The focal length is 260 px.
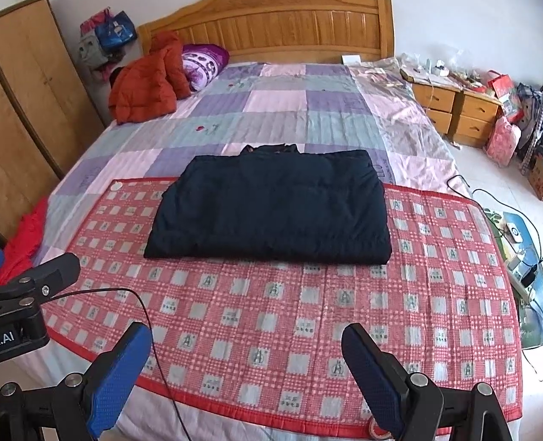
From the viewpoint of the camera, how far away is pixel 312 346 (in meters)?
0.486

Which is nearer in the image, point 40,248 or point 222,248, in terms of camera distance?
point 222,248

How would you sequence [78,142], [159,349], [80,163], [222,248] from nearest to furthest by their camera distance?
1. [159,349]
2. [222,248]
3. [80,163]
4. [78,142]

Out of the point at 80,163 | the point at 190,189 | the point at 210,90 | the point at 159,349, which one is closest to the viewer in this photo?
the point at 159,349

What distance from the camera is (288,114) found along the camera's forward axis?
120.4 centimetres

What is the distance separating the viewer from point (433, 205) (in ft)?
2.363

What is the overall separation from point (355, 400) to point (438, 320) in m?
0.255

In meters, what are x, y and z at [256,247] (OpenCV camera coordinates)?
(-0.036, 0.064, 0.627)

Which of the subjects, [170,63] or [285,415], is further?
[170,63]

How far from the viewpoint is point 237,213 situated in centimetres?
68.9

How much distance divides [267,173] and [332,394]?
0.595m

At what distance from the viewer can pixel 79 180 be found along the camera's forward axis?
3.589 ft

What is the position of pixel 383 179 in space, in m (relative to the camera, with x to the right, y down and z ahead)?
(0.373, -0.144, 0.822)

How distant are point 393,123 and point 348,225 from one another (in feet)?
2.548

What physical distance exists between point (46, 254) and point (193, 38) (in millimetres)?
1960

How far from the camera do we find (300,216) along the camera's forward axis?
2.165 ft

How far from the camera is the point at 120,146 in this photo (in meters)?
1.251

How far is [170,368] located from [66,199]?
103.1 cm

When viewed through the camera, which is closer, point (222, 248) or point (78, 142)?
point (222, 248)

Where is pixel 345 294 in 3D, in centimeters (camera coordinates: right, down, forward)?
(16.5, 15.8, 55.2)

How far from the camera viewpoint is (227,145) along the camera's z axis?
1.060m

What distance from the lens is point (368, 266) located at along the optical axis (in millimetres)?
586

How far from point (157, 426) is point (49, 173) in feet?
7.587
